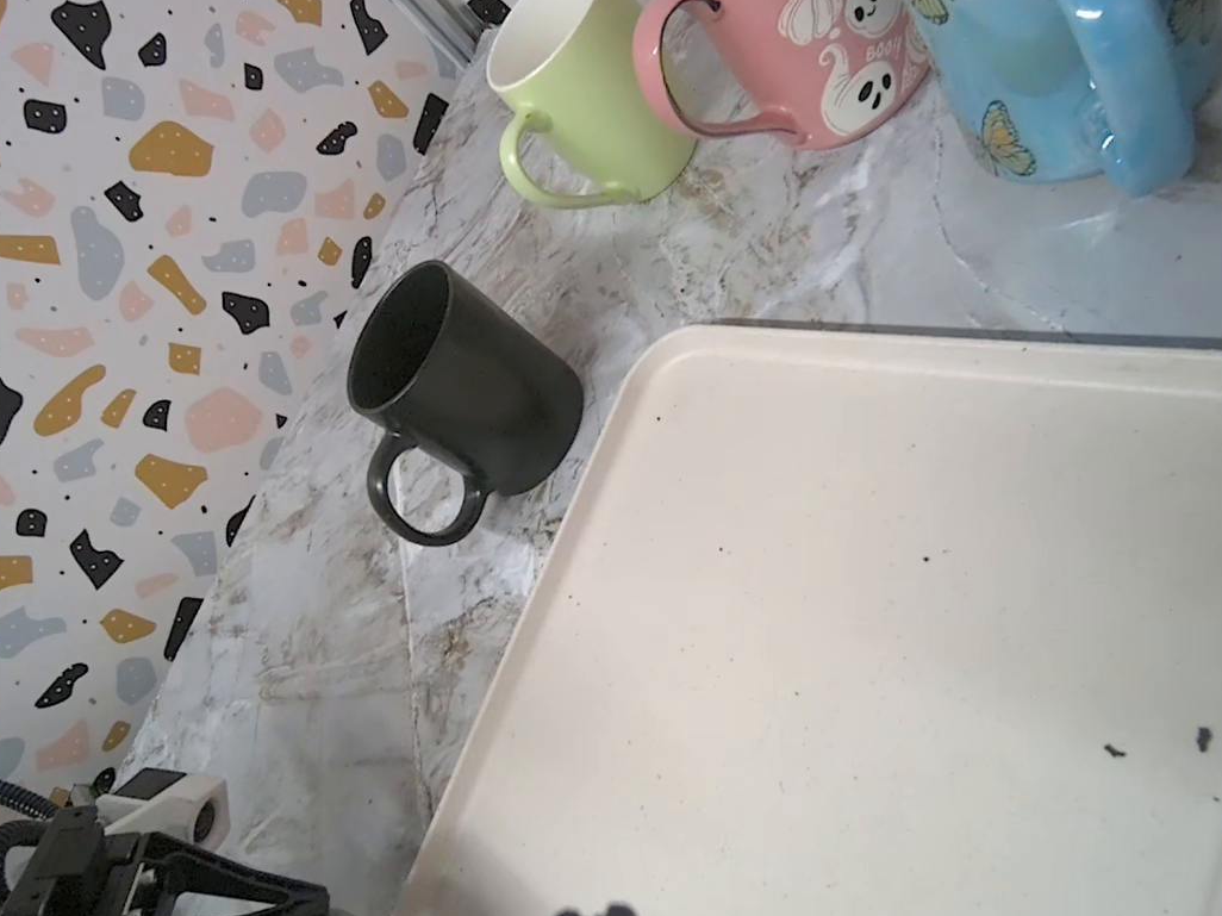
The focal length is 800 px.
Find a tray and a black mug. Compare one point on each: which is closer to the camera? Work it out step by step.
Tray: at (885, 705), depth ≈ 26.6 cm
Black mug: at (456, 378), depth ≈ 37.6 cm
Depths: 26.6 < 37.6
Closer: tray
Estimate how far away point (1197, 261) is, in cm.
26.0
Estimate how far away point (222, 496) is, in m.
0.724
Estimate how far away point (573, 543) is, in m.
0.388
